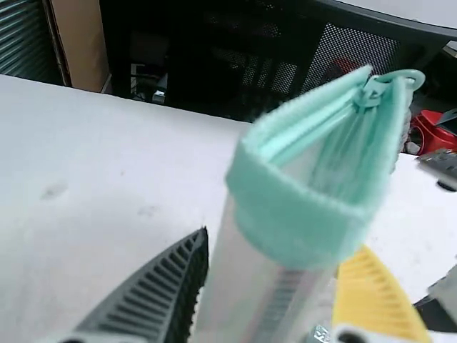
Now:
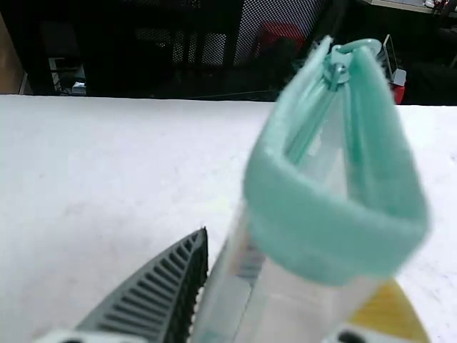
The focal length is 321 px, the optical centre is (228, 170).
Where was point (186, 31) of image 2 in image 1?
[261, 57]
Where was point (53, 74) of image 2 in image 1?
[132, 78]
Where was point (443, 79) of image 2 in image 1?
out of view
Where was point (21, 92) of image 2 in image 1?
[103, 91]
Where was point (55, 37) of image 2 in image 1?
[141, 46]
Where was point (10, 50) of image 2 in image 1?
[100, 51]
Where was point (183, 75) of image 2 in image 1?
[249, 97]
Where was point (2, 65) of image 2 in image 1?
[91, 64]
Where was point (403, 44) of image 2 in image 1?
out of view
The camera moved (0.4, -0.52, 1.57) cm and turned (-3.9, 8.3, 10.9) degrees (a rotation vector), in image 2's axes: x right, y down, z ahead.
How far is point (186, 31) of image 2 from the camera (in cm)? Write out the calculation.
Same point in image 1: (261, 57)
Lens distortion: small
Without the rotation = (261, 57) rotated by (3.9, -8.3, -10.9) degrees = (190, 32)
Shift in x = 190 - 186 = 4 px, too small to triangulate
Depth: about 54.2 cm
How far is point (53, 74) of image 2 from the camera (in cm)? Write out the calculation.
Same point in image 1: (132, 78)
Lens distortion: small
Without the rotation = (132, 78) rotated by (3.9, -8.3, -10.9) degrees = (57, 74)
Shift in x = 57 - 53 = 4 px, too small to triangulate
Depth: about 126.8 cm
